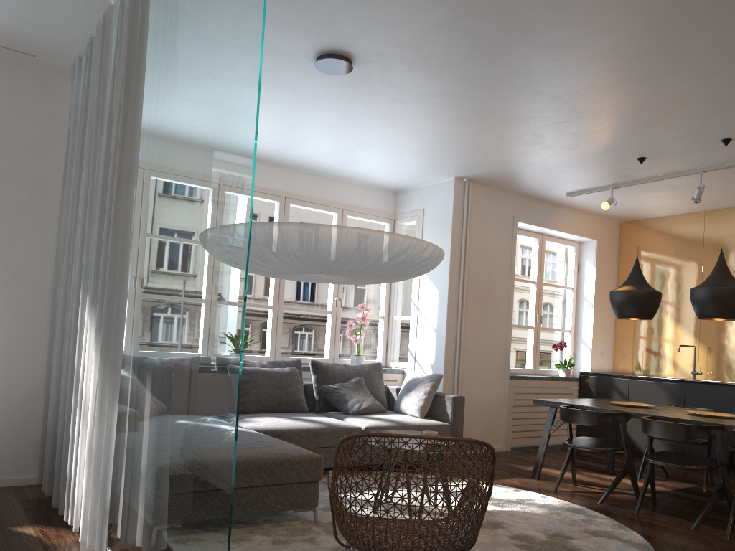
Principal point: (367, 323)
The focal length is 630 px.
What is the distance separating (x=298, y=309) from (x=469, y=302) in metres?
1.75

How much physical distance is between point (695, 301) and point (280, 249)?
3.32 metres

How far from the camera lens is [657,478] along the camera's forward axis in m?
5.76

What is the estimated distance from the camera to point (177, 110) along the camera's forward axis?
265 cm

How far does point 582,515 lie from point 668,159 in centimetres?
314

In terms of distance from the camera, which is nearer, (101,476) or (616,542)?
(101,476)

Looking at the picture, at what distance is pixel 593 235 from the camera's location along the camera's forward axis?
7.68m

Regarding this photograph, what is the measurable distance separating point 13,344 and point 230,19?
290 cm

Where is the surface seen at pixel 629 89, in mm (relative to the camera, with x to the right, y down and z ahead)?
(1670, -1493, 4051)

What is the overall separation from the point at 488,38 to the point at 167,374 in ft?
8.20

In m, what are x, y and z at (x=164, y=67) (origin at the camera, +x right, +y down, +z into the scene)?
(-0.92, -1.15, 2.86)

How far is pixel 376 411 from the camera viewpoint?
18.7 feet

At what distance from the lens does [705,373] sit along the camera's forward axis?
277 inches

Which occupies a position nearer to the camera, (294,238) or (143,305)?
(143,305)

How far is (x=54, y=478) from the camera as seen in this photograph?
12.4 feet

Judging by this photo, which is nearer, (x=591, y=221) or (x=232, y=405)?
(x=232, y=405)

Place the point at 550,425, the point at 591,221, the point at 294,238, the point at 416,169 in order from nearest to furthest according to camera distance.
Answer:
the point at 294,238, the point at 550,425, the point at 416,169, the point at 591,221

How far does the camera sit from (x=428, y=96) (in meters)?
4.36

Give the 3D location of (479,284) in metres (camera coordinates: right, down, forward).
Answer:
(1.17, -0.40, 6.59)

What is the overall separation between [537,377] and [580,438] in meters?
1.99

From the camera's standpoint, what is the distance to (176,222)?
8.43 ft

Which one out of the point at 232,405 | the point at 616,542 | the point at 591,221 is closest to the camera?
the point at 232,405

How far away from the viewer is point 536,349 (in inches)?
294
